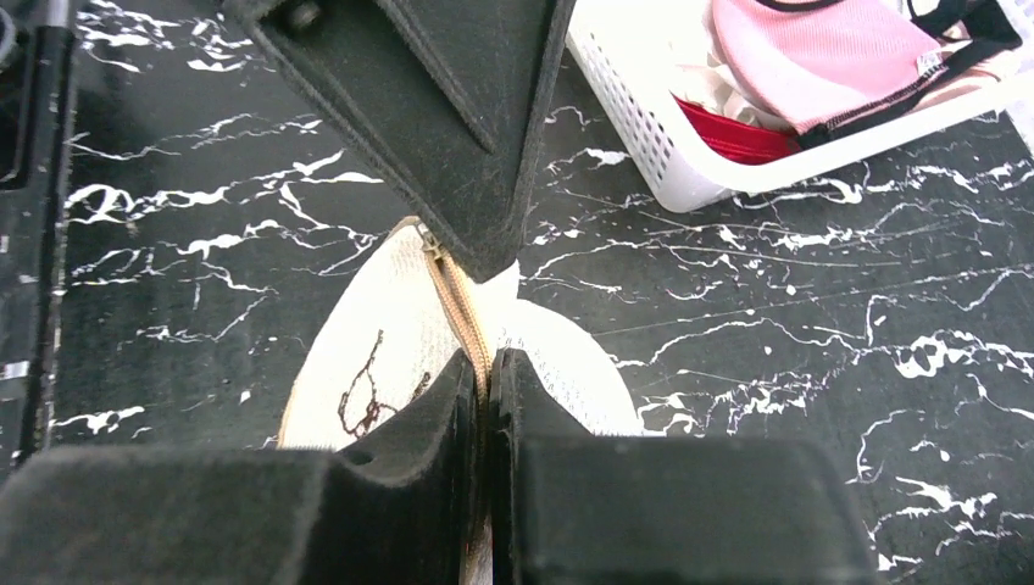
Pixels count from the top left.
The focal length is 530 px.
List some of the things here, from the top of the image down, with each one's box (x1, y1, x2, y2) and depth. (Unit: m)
white plastic basket: [567, 0, 1034, 212], 0.298 m
pink fabric item: [712, 0, 940, 133], 0.313 m
pink fabric item: [913, 44, 1021, 111], 0.303 m
red fabric item: [673, 96, 801, 166], 0.306 m

